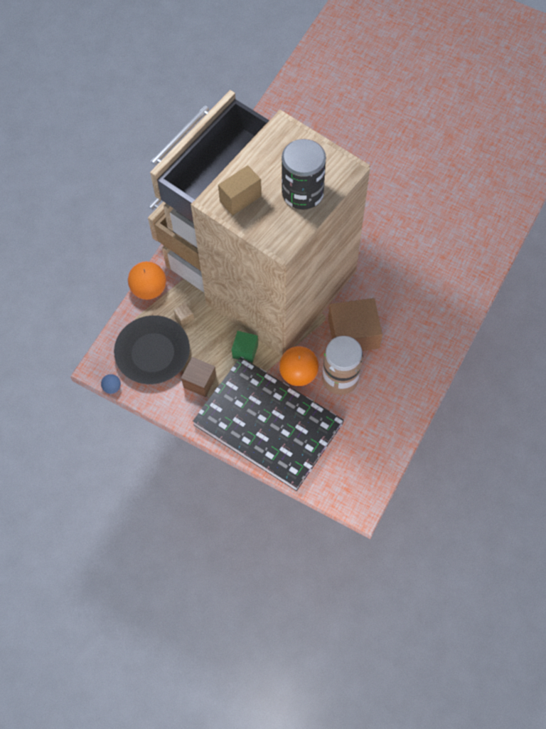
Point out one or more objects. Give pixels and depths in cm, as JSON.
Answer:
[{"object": "block", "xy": [244, 346], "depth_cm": 199.6}, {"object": "ball", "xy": [110, 384], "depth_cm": 197.3}]

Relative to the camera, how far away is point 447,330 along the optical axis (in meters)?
2.056

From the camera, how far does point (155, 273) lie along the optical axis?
2037mm

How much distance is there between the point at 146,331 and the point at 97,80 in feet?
4.643

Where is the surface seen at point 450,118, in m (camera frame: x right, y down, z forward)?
(0.405, -0.561, 2.273)

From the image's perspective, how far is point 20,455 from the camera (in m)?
2.656

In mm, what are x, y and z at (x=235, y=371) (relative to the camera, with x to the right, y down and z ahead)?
(-75, 15, 1998)

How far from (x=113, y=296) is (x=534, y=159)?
1.240 metres

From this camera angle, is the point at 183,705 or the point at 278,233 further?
the point at 183,705

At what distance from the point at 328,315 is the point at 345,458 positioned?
0.303m

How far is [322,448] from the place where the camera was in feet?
6.335

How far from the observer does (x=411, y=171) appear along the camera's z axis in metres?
2.216

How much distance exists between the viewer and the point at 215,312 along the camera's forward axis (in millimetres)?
2076

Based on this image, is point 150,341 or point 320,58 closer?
point 150,341

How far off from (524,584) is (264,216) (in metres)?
1.295

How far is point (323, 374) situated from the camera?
1.965 metres

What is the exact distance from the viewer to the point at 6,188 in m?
2.998

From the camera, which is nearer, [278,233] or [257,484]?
[278,233]
